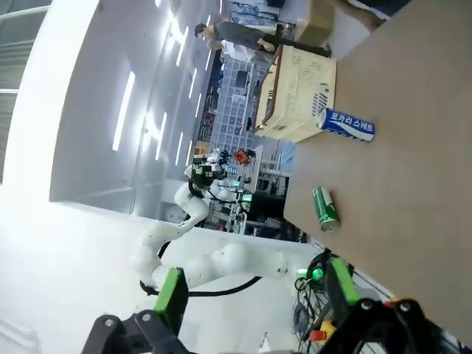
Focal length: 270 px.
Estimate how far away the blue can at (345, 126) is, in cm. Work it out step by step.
True size ≈ 4.8 cm
Opposite edges: (343, 136), (349, 114)
Size in the image = √((349 - 343)² + (136 - 114)²) = 23 px
Depth = focal length × true size / size in the image = 270 × 4.8 / 23 = 56.3 cm
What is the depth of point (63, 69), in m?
1.713
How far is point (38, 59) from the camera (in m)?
1.653
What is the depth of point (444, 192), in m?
0.302
